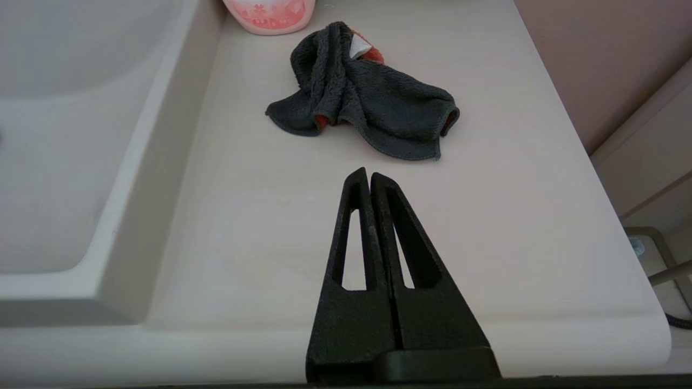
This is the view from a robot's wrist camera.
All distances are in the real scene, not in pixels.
(1) Pixel (654, 148) from pixel (539, 292), distance? A rough figure will do.
Solution: 54 cm
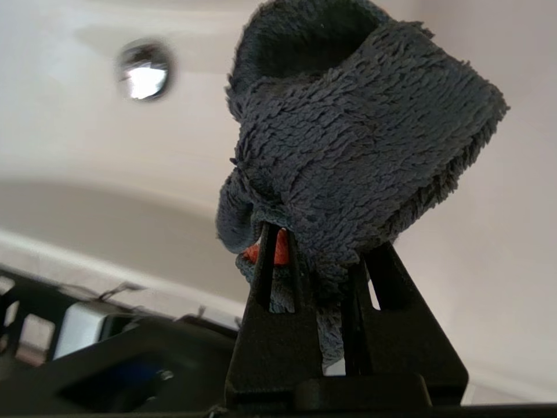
(2) Pixel (58, 132) from pixel (86, 64), distance? A rough figure will do.
Solution: 10 cm
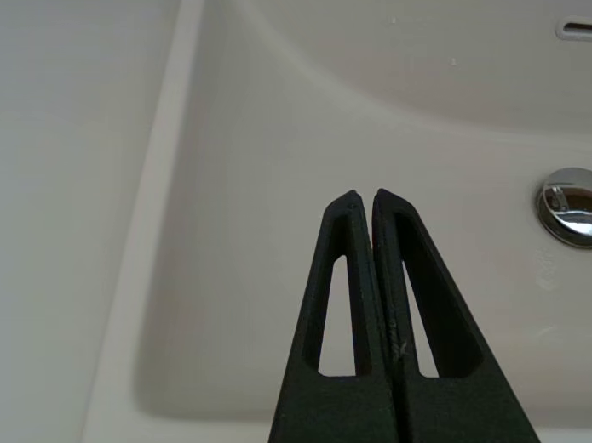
(3) Pixel (324, 68) from pixel (394, 10), distance? A rough figure will do.
Solution: 7 cm
